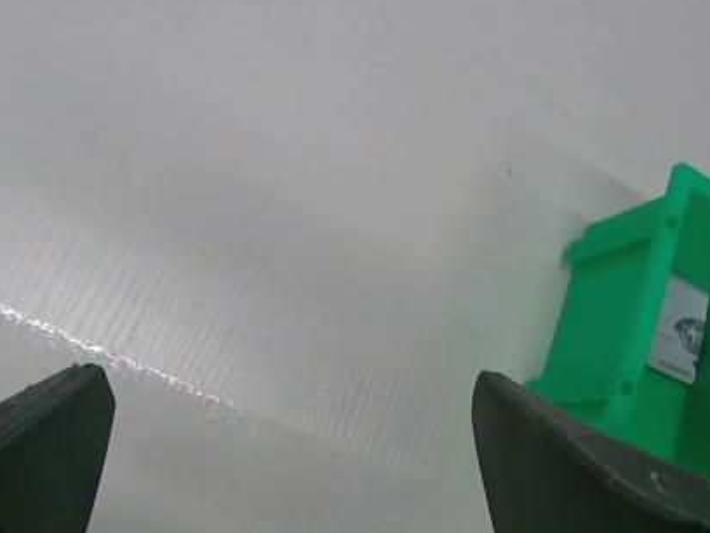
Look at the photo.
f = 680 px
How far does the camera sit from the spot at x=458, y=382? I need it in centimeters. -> Depth: 37.2 cm.
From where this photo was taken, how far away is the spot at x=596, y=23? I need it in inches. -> The spot at x=596, y=23 sits about 18.5 in away.
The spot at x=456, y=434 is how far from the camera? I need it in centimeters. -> 36.4 cm, roughly.
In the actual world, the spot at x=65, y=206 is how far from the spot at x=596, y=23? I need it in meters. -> They're about 0.359 m apart.
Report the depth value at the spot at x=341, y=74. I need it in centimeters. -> It's 39.0 cm away.
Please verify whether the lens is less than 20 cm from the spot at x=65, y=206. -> Nope.
